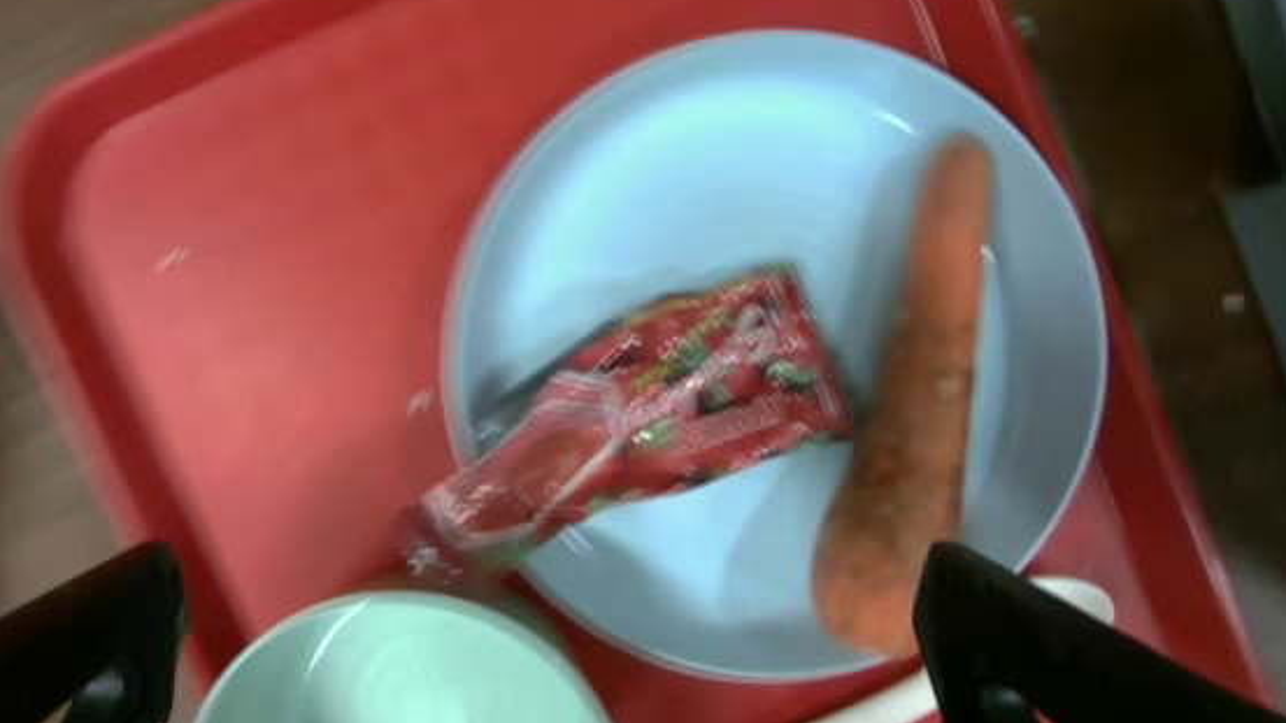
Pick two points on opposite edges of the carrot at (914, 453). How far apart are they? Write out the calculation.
Physical size ≈ 13.4 cm
Opposite edges: (857, 650), (992, 187)
Size in the image = √((992 − 857)² + (650 − 187)²) = 482 px
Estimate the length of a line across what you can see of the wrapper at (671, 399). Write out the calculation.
Physical size ≈ 12.6 cm
Opposite edges: (422, 499), (822, 340)
Size in the image = √((822 − 422)² + (499 − 340)²) = 430 px
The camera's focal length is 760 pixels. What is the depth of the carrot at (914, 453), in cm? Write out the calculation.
Depth = focal length × physical size / size in the image = 760 × 13.4 / 482 = 21.1 cm
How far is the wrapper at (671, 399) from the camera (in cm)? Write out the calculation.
Depth = focal length × physical size / size in the image = 760 × 12.6 / 430 = 22.3 cm
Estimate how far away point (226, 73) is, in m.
0.234
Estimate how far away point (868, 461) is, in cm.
20.9
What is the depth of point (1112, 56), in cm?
22.8
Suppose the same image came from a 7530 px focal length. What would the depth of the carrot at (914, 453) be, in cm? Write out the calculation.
Depth = focal length × physical size / size in the image = 7530 × 13.4 / 482 = 209.3 cm
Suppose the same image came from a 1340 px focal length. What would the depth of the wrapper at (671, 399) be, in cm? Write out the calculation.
Depth = focal length × physical size / size in the image = 1340 × 12.6 / 430 = 39.3 cm
